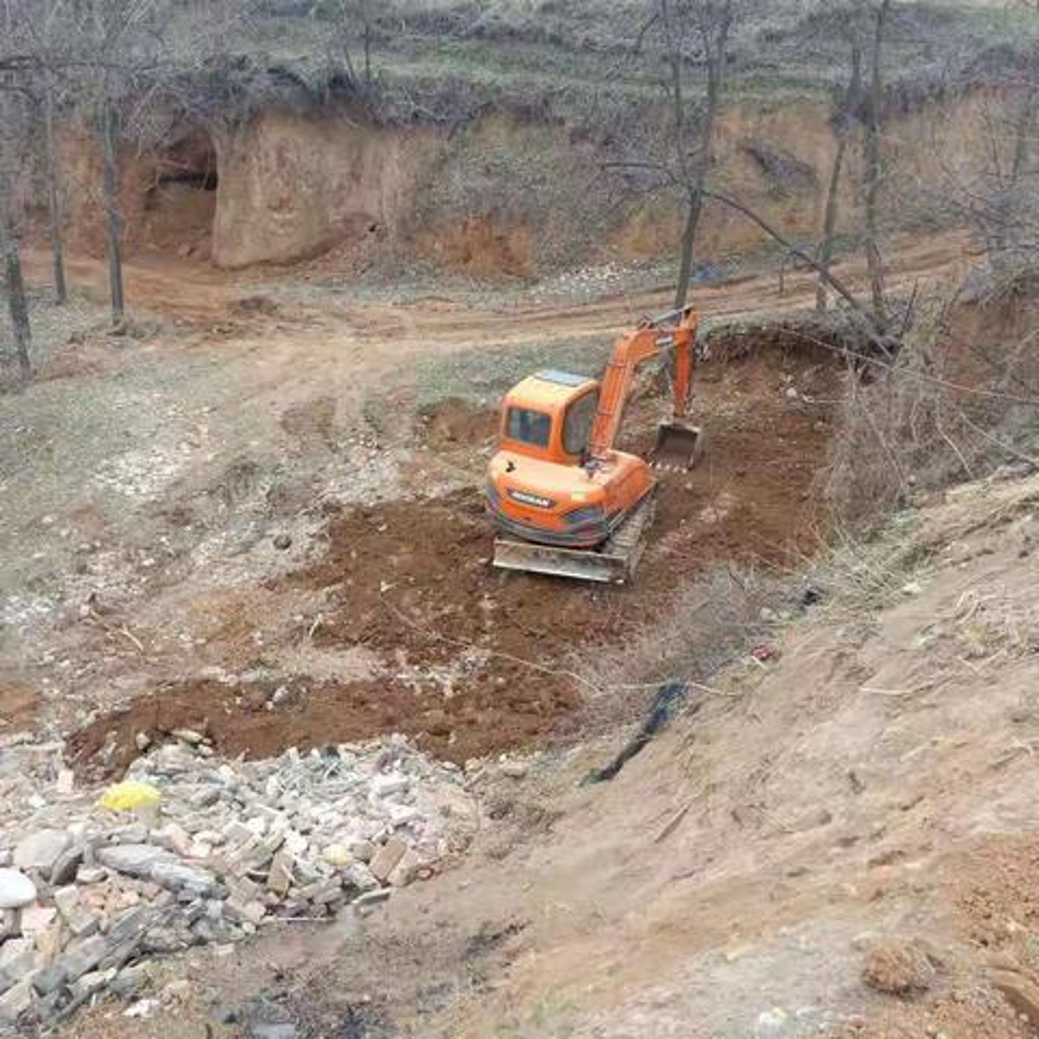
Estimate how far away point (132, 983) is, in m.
7.402
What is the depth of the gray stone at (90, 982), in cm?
741.4
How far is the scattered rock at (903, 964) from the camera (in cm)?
502.0
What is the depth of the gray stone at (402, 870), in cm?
870.3
